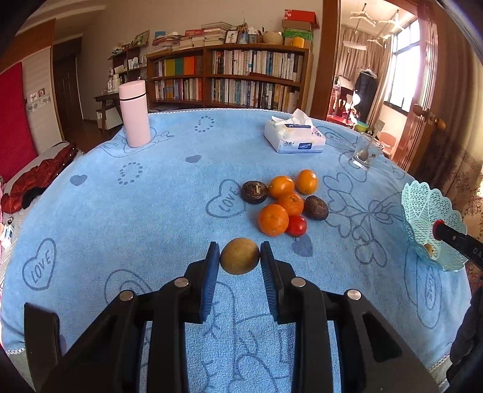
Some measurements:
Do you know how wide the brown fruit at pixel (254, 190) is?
0.040 m
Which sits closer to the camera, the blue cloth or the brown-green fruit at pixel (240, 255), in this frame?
the brown-green fruit
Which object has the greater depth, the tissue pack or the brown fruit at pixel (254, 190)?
the tissue pack
